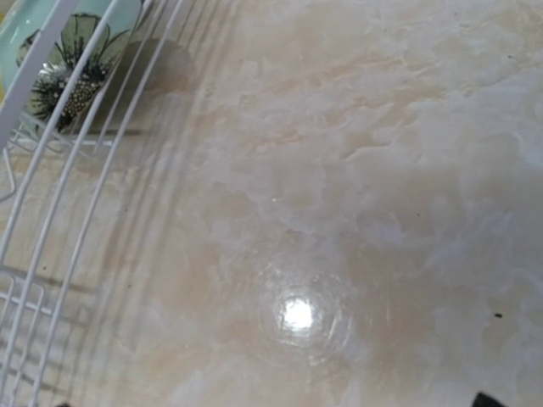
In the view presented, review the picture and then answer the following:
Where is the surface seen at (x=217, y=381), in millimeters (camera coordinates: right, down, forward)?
(-26, 91, 212)

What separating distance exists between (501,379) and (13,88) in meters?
0.25

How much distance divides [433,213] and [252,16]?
0.647 ft

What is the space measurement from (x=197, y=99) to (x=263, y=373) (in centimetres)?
18.2

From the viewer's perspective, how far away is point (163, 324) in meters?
0.23

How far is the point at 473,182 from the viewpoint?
0.21 meters

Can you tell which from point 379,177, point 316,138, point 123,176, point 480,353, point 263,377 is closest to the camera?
point 480,353

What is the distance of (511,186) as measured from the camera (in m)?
0.20

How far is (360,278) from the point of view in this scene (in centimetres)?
21.1

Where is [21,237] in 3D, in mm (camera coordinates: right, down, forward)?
(-180, 25, 291)

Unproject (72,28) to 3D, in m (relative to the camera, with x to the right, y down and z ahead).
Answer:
(-0.111, -0.100, 0.224)

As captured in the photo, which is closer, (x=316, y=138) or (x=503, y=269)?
(x=503, y=269)

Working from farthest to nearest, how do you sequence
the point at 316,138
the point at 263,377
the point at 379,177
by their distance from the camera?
the point at 316,138 → the point at 379,177 → the point at 263,377

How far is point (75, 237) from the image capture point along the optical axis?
27.5 cm

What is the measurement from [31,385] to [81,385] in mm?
42

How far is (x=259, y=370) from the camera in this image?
0.21 metres

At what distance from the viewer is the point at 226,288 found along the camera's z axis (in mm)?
230

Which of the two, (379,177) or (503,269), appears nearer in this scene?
(503,269)

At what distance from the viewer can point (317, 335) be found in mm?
207

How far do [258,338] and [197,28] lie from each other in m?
0.24

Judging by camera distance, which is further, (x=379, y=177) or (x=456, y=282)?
(x=379, y=177)

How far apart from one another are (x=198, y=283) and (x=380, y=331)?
10.1cm

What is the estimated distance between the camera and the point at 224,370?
0.21 m
